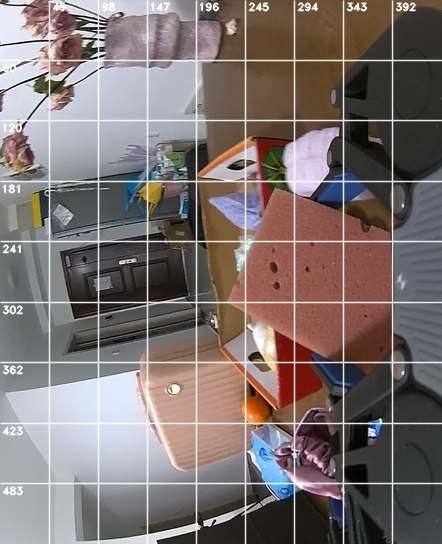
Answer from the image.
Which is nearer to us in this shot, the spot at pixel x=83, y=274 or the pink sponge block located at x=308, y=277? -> the pink sponge block located at x=308, y=277
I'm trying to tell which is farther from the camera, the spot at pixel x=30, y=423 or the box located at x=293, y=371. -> the spot at pixel x=30, y=423
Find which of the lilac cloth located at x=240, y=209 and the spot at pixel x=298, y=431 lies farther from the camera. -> the lilac cloth located at x=240, y=209
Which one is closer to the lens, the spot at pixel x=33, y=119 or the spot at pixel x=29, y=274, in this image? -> the spot at pixel x=33, y=119
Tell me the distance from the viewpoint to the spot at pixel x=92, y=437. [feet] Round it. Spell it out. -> eight feet
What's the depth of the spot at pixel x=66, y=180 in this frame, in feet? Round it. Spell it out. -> eight feet
